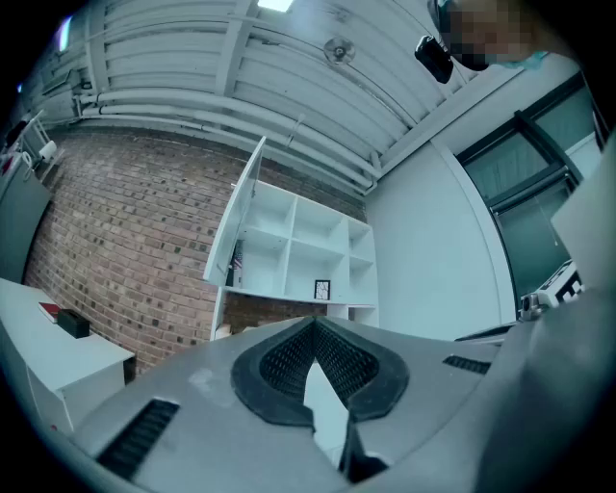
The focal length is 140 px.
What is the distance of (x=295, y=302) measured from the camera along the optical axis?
97.9 cm

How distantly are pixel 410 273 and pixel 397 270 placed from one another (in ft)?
0.425

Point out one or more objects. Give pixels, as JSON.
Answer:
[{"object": "open door", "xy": [236, 217]}]

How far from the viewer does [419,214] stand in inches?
44.92

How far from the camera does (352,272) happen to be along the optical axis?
120.4 cm

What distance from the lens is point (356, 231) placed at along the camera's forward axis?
4.064 ft

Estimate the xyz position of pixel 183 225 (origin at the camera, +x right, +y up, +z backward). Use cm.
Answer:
(-83.9, 13.4, -78.4)

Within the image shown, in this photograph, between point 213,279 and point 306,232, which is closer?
point 213,279

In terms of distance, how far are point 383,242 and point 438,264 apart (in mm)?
605

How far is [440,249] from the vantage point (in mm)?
918

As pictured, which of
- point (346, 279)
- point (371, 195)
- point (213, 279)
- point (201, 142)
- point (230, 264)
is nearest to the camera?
point (213, 279)

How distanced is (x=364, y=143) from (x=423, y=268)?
149.3 centimetres

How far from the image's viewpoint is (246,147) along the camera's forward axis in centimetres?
124.3

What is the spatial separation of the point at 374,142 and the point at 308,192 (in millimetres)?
1035

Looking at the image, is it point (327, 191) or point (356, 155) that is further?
point (327, 191)

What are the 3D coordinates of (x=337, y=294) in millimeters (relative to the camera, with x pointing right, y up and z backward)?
(181, -317, -918)

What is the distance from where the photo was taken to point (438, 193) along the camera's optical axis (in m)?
0.993

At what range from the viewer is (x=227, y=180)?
3.434 feet
